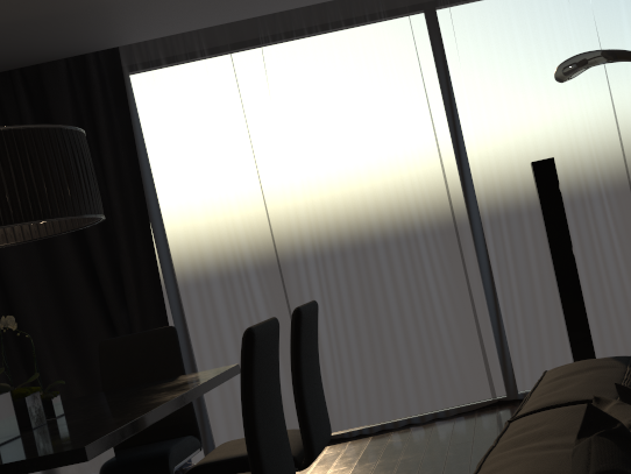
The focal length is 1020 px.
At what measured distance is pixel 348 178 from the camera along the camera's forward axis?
6225 mm

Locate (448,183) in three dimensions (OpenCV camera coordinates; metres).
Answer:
(0.81, -0.33, 6.18)

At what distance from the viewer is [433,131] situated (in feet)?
20.3

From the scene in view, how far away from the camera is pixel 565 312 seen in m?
3.17

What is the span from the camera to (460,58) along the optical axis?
20.4 ft

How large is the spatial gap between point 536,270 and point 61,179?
3.48m

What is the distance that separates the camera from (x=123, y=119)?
6.20 m

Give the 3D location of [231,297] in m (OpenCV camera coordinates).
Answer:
(-0.50, 0.37, 6.30)

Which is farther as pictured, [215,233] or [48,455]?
[215,233]

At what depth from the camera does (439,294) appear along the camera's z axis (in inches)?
242

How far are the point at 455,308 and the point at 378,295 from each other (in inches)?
18.7

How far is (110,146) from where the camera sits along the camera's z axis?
20.2 ft

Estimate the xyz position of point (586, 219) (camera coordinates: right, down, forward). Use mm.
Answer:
(1643, -110, 6098)

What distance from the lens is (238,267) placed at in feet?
20.7

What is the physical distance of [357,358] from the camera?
6209mm

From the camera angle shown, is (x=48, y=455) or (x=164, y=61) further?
(x=164, y=61)

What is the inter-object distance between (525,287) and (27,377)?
3014 mm

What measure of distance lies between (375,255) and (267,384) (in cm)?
323

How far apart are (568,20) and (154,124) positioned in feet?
8.45

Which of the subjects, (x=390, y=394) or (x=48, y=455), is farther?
(x=390, y=394)

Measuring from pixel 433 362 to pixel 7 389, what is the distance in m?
3.31
